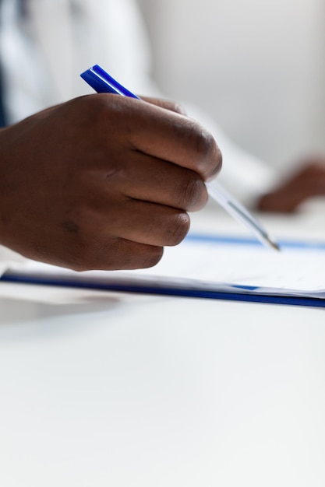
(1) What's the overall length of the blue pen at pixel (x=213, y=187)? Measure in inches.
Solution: That's around 5.3 inches.
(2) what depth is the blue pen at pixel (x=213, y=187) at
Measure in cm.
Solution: Roughly 42.4 centimetres from the viewpoint.
